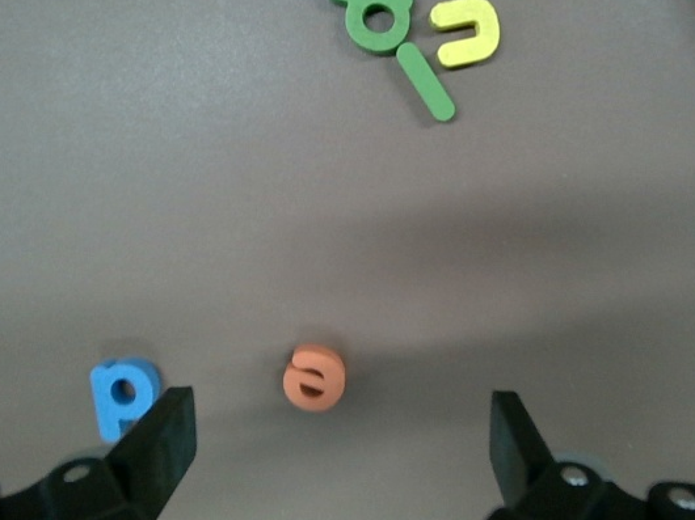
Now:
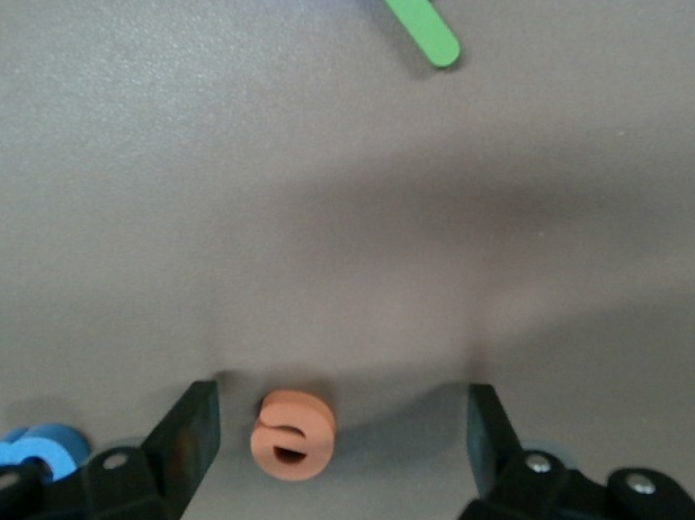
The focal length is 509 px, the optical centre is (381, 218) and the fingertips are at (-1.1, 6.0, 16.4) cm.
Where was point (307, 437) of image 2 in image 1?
[325, 379]
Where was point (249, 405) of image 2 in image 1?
[284, 353]
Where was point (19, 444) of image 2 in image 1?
[113, 369]
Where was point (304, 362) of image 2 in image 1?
[327, 324]
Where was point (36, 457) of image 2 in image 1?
[123, 380]
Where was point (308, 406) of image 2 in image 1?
[328, 356]
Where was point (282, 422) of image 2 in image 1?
[308, 366]
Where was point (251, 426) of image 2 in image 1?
[284, 368]
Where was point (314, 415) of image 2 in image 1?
[331, 363]
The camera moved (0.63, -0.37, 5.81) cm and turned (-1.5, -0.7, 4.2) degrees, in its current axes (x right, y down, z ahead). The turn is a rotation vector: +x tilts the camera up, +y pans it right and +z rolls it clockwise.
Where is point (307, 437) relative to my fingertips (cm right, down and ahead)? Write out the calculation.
Same point in image 1: (325, 379)
Lens distortion: small
With the camera's turn undone = (325, 379) rotated by (1.5, 0.7, -4.2) degrees = (343, 368)
Disparity in y = 368 − 437 = -69 px
Pixels from centre = 368 − 218 = 150 px
Depth = (focal length × move down − pixels from centre × move ahead) / disparity = (509 × (-0.37) − 150 × 5.81) / (-69) = (-188.33 − 871.5) / (-69) = -1059.83 / (-69) = 15.4 cm
Right of the camera = (x − centre x) × depth / focal length = (307 − 381) × 15.4 / 509 = -2.2 cm
Down from the camera = (y − centre y) × depth / focal length = (437 − 218) × 15.4 / 509 = 6.6 cm
From the fingertips = (right, down, depth) − fingertips = (-2.2, 6.6, 15.4) − (-1.1, 6.0, 16.4) = (-1.1, 0.6, -1.0) cm
Would the fingertips close on that exact spot? yes
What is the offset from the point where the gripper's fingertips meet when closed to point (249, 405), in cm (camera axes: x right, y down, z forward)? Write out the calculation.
Same point in image 1: (284, 353)
Lens distortion: small
With the camera's turn undone = (284, 353) rotated by (1.5, 0.7, -4.2) degrees = (301, 345)
Disparity in y = 345 − 405 = -60 px
Pixels from centre = 345 − 218 = 127 px
Depth = (focal length × move down − pixels from centre × move ahead) / disparity = (509 × (-0.37) − 127 × 5.81) / (-60) = (-188.33 − 737.87) / (-60) = -926.2 / (-60) = 15.4 cm
Right of the camera = (x − centre x) × depth / focal length = (249 − 381) × 15.4 / 509 = -4.0 cm
Down from the camera = (y − centre y) × depth / focal length = (405 − 218) × 15.4 / 509 = 5.7 cm
From the fingertips = (right, down, depth) − fingertips = (-4.0, 5.7, 15.4) − (-1.1, 6.0, 16.4) = (-2.9, -0.3, -1.0) cm
Would the fingertips close on that exact spot? maybe
